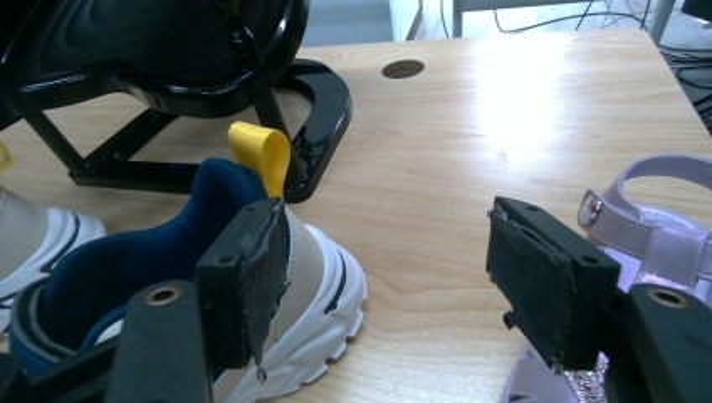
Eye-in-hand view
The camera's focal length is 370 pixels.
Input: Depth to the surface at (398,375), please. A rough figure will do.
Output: About 179 millimetres from the camera.
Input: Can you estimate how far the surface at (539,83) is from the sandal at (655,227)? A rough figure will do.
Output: Roughly 252 millimetres.
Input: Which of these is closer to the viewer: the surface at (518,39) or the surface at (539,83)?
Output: The surface at (539,83) is the nearer one.
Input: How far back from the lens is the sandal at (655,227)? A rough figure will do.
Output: That's 138 millimetres.
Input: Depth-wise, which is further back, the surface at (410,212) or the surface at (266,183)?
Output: The surface at (410,212) lies farther out.
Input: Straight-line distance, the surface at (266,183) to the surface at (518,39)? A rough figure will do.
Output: Best guess: 398 millimetres.
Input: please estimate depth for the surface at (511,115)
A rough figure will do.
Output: 319 millimetres, roughly.
